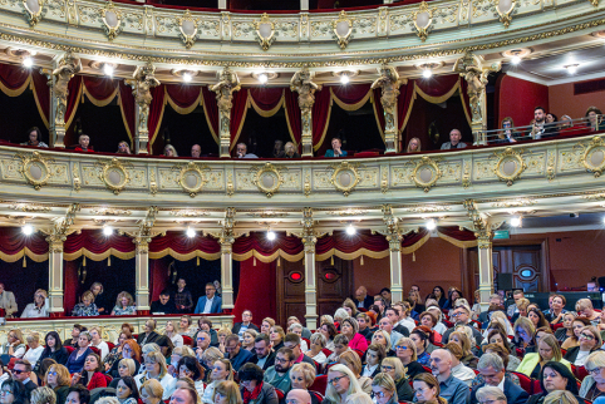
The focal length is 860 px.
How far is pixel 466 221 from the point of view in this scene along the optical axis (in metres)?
17.7

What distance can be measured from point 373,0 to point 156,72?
20.1 feet

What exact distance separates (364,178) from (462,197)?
212 cm

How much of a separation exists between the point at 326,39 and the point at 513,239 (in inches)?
238

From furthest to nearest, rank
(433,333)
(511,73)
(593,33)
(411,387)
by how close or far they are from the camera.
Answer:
(511,73) > (593,33) > (433,333) > (411,387)

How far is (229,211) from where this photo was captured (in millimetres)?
18096

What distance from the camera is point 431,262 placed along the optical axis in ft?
66.5

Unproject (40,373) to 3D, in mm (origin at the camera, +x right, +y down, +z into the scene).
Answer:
(-2469, 1609, 8121)

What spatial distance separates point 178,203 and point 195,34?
368 cm

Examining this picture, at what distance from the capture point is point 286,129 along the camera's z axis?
21.1 meters

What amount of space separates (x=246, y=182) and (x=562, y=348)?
10.4m

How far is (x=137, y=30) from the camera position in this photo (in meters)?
17.5

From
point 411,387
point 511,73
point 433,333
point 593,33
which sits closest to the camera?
point 411,387

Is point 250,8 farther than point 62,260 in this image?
Yes

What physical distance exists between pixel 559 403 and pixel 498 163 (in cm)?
1238

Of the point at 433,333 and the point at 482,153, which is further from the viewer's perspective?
the point at 482,153

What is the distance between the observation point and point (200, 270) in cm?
1975

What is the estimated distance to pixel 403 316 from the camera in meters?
11.0

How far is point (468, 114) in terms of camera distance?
1896 centimetres

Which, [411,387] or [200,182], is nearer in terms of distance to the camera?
[411,387]

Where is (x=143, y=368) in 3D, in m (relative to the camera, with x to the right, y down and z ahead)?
(-1.44, 1.49, 7.84)

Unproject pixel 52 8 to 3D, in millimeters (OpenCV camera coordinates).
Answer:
(-4908, -3797, 16405)

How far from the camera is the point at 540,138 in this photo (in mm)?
16623
